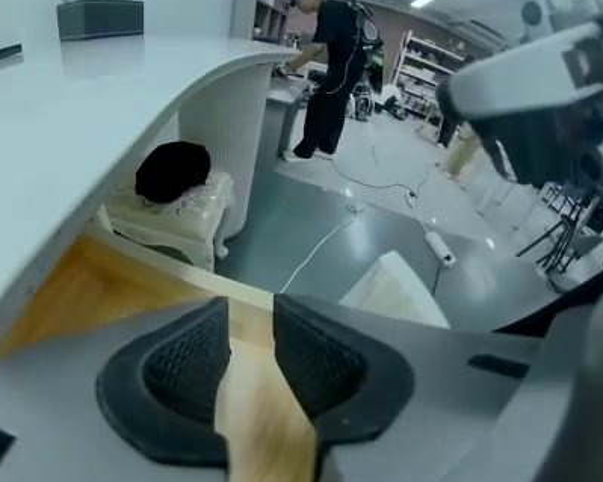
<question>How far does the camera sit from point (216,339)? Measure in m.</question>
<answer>I'd estimate 0.095 m.</answer>
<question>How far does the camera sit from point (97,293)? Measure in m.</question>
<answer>I'd estimate 0.196 m.</answer>
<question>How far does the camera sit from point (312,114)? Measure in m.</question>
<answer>I'd estimate 1.805 m.</answer>
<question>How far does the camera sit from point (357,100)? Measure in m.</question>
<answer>I'd estimate 3.452 m.</answer>
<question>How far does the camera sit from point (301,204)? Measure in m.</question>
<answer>I'd estimate 1.345 m.</answer>
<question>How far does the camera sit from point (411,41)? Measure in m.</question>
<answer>I'd estimate 3.731 m.</answer>
